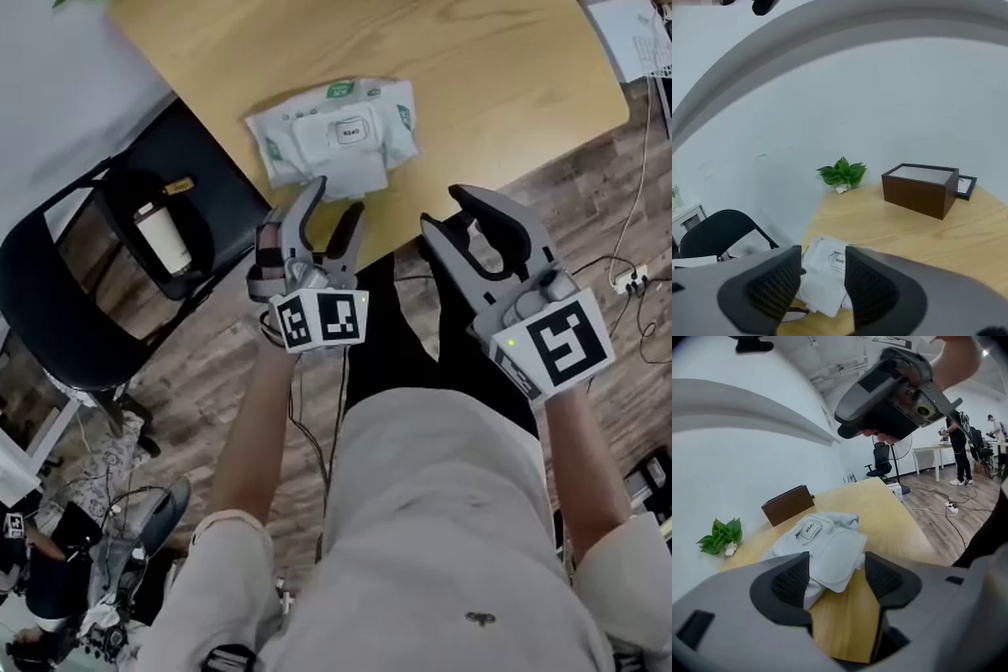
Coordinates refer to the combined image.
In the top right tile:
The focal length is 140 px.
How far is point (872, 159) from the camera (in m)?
0.592
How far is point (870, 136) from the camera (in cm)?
56.3
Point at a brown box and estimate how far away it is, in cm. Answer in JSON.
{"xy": [920, 189], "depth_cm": 33.1}
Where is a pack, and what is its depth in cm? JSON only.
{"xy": [825, 266], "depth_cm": 23.9}
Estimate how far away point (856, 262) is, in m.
0.089
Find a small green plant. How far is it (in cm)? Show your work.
Location: (843, 172)
Edges: (817, 170), (864, 173)
Size in pixels = √((864 - 817)² + (173 - 170)²) = 47 px
True size ≈ 21.4 cm
Distance = focal length · true size / size in pixels = 140 · 21.4 / 47 = 63.7 cm
